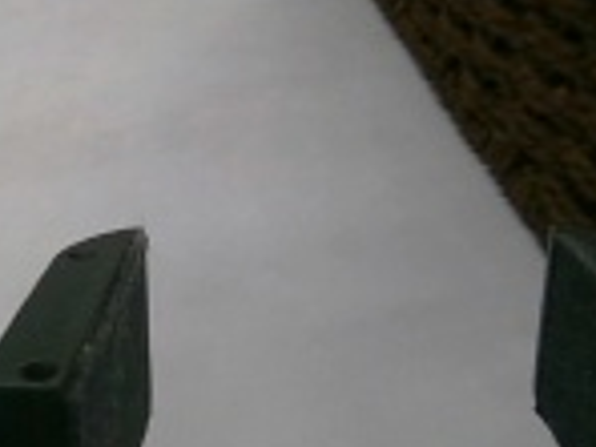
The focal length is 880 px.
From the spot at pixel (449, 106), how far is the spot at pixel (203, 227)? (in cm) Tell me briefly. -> That's roughly 7.6 cm.
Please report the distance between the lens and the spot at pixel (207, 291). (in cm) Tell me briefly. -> I'd say 19.4 cm.
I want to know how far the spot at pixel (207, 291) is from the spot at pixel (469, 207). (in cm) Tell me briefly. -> Looks like 6.8 cm.
